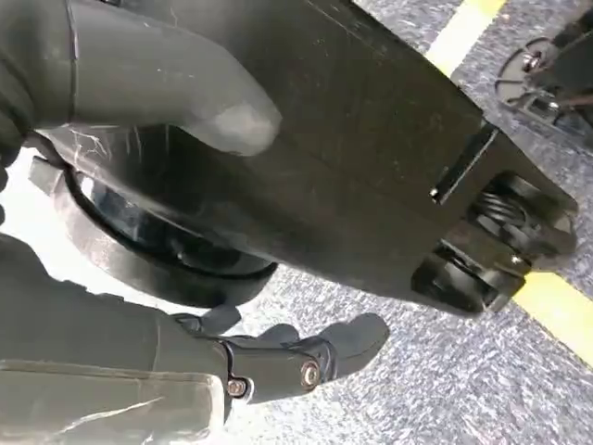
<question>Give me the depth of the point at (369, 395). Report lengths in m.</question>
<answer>0.862m</answer>
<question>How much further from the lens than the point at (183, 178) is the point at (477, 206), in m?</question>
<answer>0.077m</answer>
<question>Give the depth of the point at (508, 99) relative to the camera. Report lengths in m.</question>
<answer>0.731m</answer>
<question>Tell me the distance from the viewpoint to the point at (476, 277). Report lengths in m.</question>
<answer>0.276m</answer>
